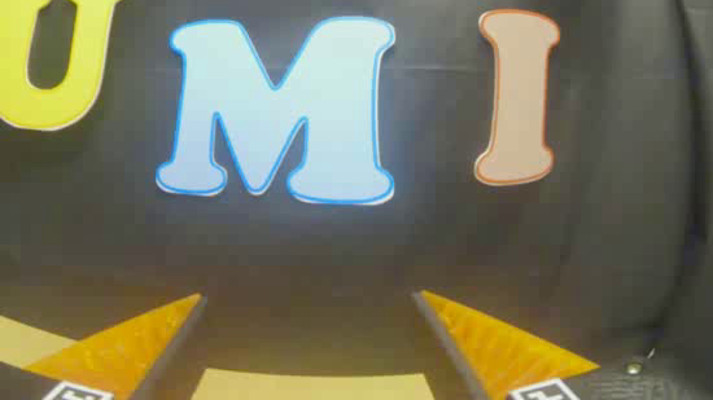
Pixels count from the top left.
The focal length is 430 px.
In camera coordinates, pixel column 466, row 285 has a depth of 27.6 inches.
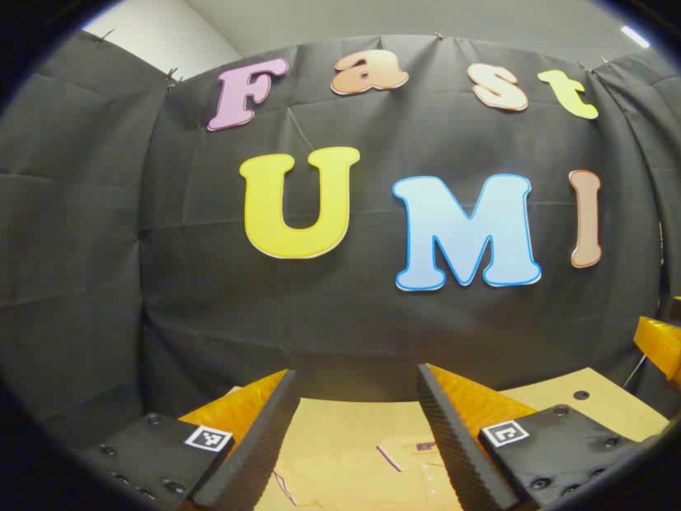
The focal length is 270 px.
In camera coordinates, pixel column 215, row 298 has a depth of 17.9 inches.
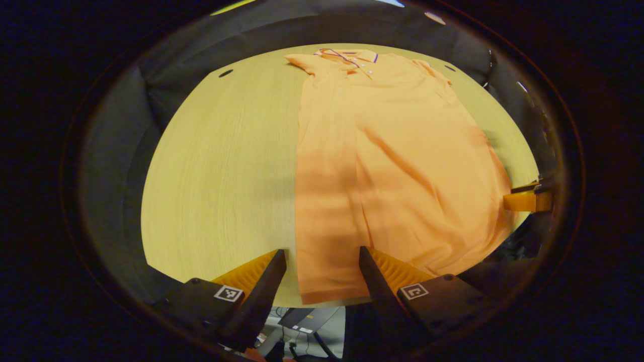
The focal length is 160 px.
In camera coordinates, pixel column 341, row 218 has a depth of 6.3 inches.
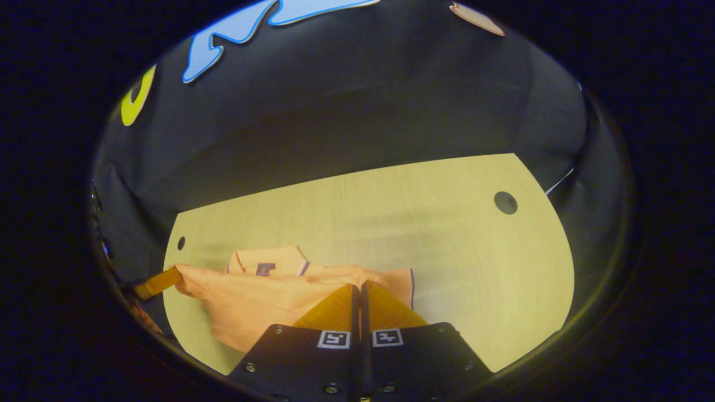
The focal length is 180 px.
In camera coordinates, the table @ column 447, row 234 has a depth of 10.8 inches.
